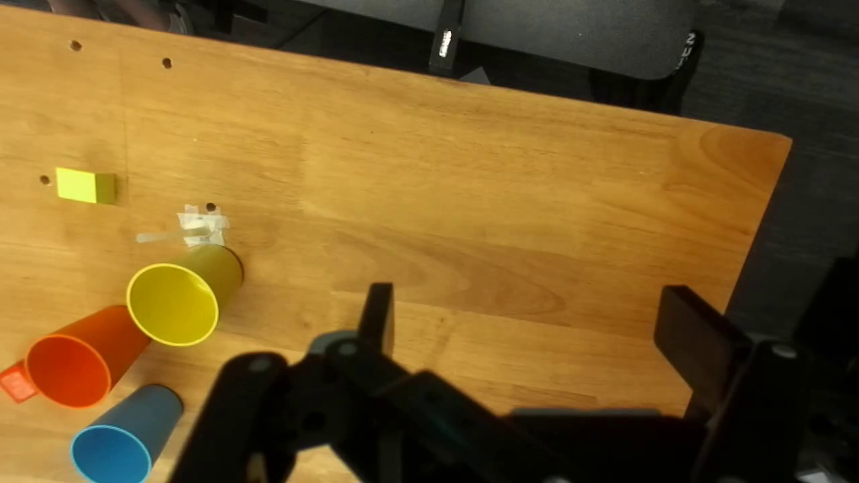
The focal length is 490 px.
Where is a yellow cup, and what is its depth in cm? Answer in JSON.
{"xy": [180, 292], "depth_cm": 47.9}
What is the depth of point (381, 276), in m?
0.494
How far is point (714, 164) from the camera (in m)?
0.450
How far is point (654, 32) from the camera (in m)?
0.425
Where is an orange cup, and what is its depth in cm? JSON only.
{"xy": [78, 359], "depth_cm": 48.6}
